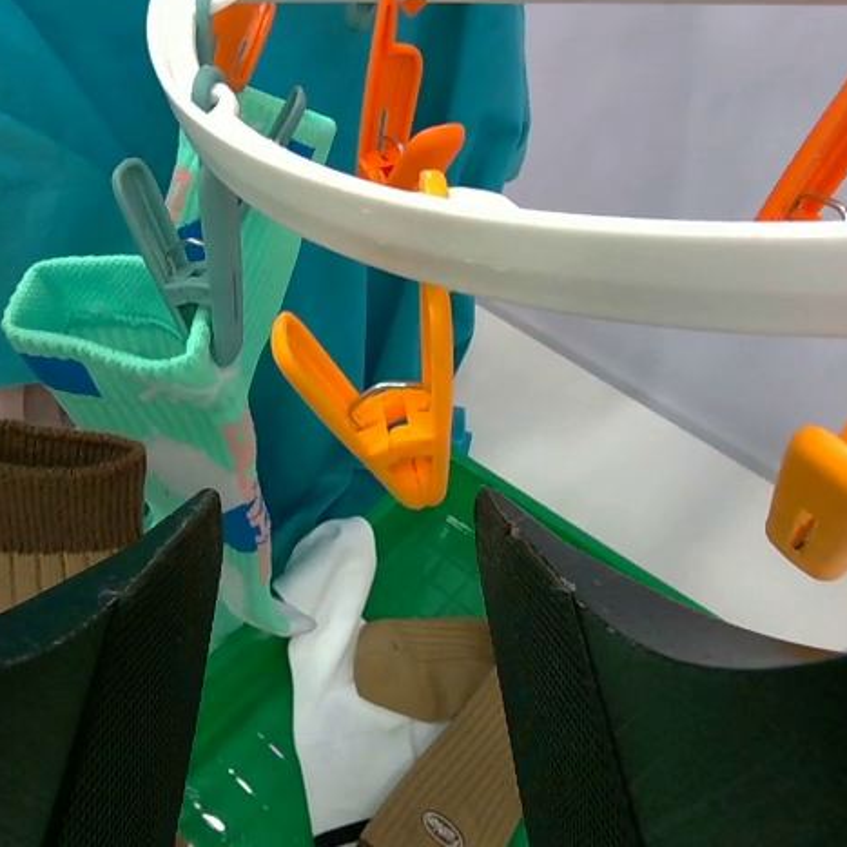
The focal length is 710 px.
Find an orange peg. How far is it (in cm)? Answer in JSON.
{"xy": [405, 430], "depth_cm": 14.6}
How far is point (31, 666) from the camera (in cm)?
6.5
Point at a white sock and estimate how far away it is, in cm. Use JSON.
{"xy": [341, 684], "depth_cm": 46.7}
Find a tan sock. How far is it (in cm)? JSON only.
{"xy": [448, 702], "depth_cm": 44.9}
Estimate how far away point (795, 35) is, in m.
0.487
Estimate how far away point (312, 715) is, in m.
0.454
